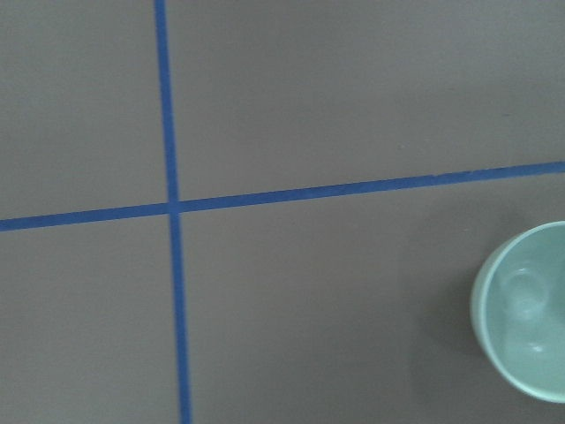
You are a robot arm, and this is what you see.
How much distance separates the camera from point <425, 162> in centimetres? Use a full sentence. In this image, the depth of point <425, 162> is roughly 37.8 centimetres.
Distance of point <434, 306> from camera < 80 centimetres? Yep
What's the distance to point <420, 269> from the camera position in centimetres? Tell me briefly. In camera coordinates, point <420, 269> has a depth of 37.2 centimetres.
Point <532, 53> — depth in centimetres? Tell me briefly. Point <532, 53> has a depth from the camera of 38.6 centimetres.
What depth does the camera see point <116, 359> at in centimetres? Tell me briefly. The camera's distance to point <116, 359> comes out to 36.3 centimetres.
